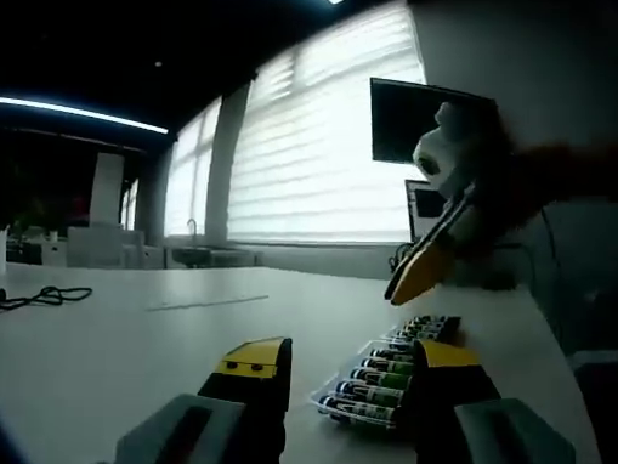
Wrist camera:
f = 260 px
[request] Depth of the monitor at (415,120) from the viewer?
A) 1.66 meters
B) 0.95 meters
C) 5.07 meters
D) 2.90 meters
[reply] B
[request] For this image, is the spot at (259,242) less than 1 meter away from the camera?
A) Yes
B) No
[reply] B
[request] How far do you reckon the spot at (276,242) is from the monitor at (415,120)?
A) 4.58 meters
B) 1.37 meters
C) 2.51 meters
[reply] B
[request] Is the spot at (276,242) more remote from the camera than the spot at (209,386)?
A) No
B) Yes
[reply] B
